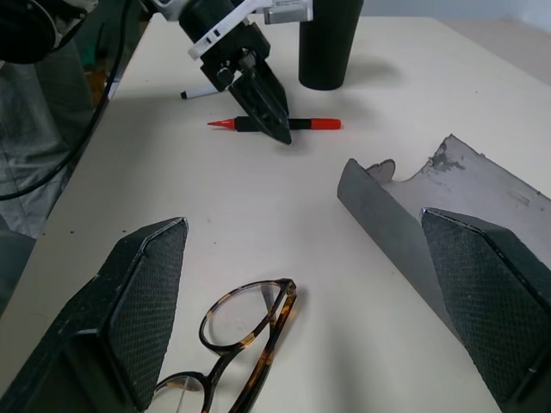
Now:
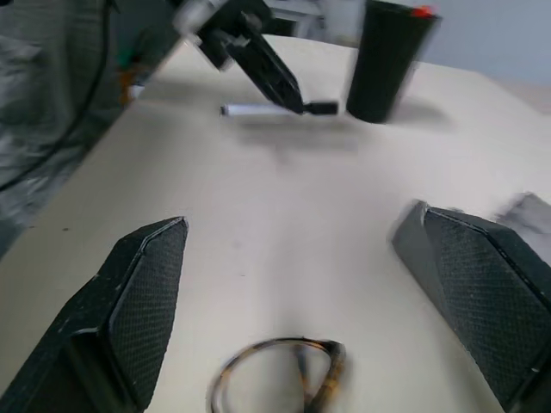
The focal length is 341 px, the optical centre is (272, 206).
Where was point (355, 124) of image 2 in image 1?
[307, 95]
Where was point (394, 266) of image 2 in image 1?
[341, 215]
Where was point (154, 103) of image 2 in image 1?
[124, 106]
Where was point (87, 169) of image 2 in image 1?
[76, 176]
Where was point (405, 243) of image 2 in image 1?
[347, 196]
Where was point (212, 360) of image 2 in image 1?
[198, 307]
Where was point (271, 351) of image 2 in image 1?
[243, 294]
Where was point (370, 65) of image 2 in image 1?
[313, 39]
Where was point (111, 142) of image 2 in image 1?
[92, 149]
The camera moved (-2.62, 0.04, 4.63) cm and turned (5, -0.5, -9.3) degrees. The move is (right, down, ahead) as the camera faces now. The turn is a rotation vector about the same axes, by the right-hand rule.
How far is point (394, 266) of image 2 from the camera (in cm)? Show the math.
In image 1: (341, 215)
Lens distortion: small
Without the rotation = (341, 215) rotated by (-5, 0.5, 9.3) degrees = (340, 256)
Shift in x = 340 − 394 = -54 px
Pixels from centre = 340 − 272 = 68 px
Depth = (focal length × move right − pixels from centre × move ahead) / shift = (341 × (-2.62) − 68 × 4.63) / (-54) = (-893.42 − 314.84) / (-54) = -1208.26 / (-54) = 22.4 cm
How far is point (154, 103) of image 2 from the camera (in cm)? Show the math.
In image 1: (124, 106)
Lens distortion: small
Without the rotation = (124, 106) rotated by (-5, 0.5, 9.3) degrees = (146, 116)
Shift in y = 116 − 103 = 13 px
Pixels from centre = 116 − 206 = -90 px
Depth = (focal length × move down − pixels from centre × move ahead) / shift = (341 × 0.04 − (-90) × 4.63) / 13 = (13.64 − (-416.7)) / 13 = 430.34 / 13 = 33.1 cm
